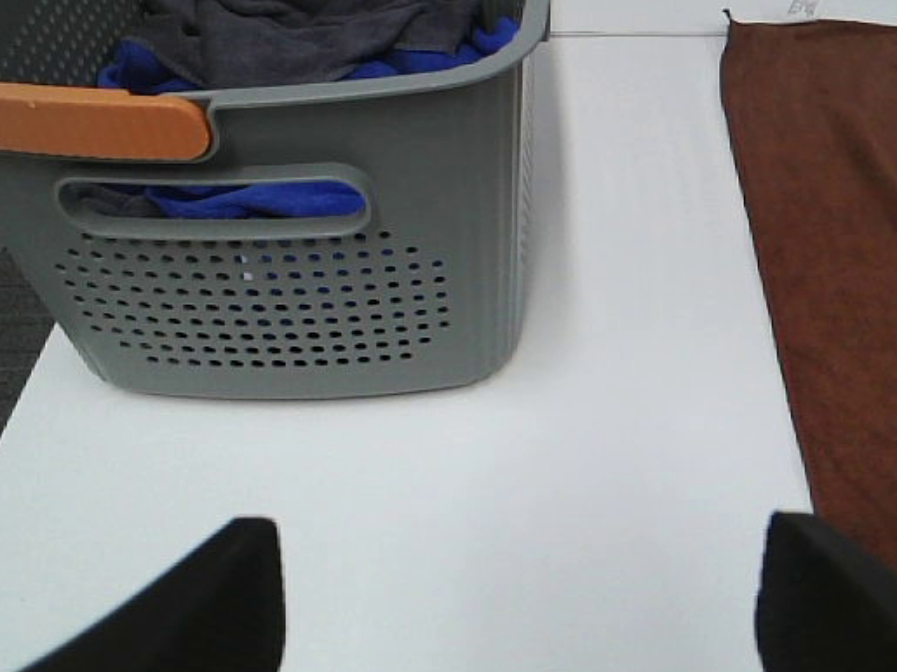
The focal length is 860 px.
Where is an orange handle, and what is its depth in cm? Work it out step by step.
Pixel: (79, 120)
Opposite edges: (86, 157), (91, 87)
Size in pixels = √((91 - 86)² + (157 - 87)²) = 70 px
Real size ≈ 2.4 cm
Depth = focal length × real size / size in pixels = 860 × 2.4 / 70 = 29.5 cm
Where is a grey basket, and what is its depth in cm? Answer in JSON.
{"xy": [314, 268], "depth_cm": 36.7}
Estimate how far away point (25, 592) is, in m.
0.381
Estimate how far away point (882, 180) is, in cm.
54.9
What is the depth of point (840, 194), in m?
0.549
